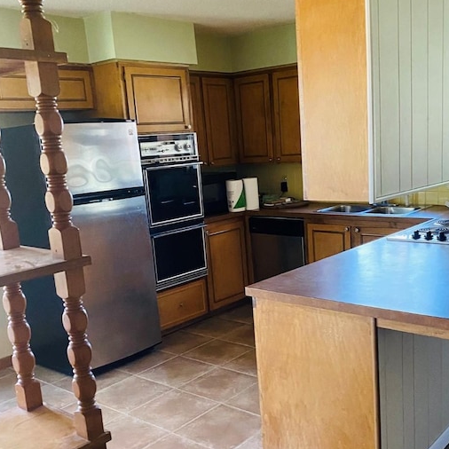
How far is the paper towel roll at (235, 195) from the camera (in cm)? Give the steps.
Endpoints: (233, 179), (237, 212)
Physical span ~ 29.3 cm
Span in pixels = sqrt((237 - 233)**2 + (212 - 179)**2) = 33 px
Focal length ~ 570 px
Distance = focal length * physical span / span in pixels = 570 * 29.3 / 33 = 506.1 cm
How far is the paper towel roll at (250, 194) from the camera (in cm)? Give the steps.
Endpoints: (250, 177), (253, 211)
Physical span ~ 30.2 cm
Span in pixels = sqrt((253 - 250)**2 + (211 - 177)**2) = 34 px
Distance = focal length * physical span / span in pixels = 570 * 30.2 / 34 = 506.3 cm
